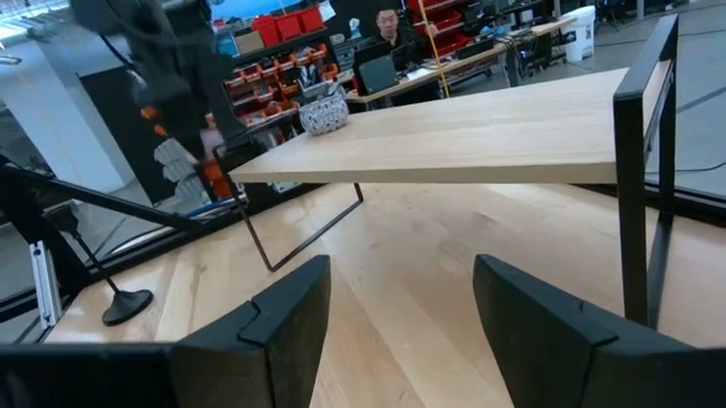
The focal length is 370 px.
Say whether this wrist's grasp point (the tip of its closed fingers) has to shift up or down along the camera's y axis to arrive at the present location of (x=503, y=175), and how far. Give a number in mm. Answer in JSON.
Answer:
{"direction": "up", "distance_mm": 37}

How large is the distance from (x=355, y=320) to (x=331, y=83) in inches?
88.30

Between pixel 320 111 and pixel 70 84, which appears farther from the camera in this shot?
pixel 70 84

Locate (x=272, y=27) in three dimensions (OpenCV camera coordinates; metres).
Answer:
(-0.561, -1.086, 2.216)

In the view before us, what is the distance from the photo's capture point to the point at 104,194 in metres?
0.650

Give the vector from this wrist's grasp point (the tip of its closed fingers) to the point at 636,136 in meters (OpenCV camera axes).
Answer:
(0.113, -0.050, 0.055)

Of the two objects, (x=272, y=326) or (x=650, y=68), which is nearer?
(x=272, y=326)

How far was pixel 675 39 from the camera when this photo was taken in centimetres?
27.9

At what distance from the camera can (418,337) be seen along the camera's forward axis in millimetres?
316

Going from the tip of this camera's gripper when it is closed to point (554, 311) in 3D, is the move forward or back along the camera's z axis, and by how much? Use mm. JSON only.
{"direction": "back", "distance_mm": 40}

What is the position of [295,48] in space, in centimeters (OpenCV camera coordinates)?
(-43.7, -99.4, 229.5)

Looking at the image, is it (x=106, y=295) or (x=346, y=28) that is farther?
(x=346, y=28)

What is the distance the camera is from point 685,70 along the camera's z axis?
321.2 cm

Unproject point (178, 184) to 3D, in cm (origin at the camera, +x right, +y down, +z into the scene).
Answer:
(-148.3, -17.3, 290.0)

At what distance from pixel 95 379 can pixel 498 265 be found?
0.084 m

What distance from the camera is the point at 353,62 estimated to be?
94.76 inches

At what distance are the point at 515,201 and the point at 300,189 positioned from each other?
0.445 meters

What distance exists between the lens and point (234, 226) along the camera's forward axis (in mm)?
721

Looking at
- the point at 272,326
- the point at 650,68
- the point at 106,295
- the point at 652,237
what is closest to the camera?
the point at 272,326

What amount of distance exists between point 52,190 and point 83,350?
0.775 m

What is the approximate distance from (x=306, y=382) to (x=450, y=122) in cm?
28.9

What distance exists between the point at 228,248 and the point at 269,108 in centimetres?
192.7

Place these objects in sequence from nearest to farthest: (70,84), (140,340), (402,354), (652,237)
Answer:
(402,354) → (652,237) → (140,340) → (70,84)

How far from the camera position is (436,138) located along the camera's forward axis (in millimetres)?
303

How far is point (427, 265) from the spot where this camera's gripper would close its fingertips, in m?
0.306

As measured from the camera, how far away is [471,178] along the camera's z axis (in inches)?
9.09

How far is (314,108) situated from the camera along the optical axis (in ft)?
1.496
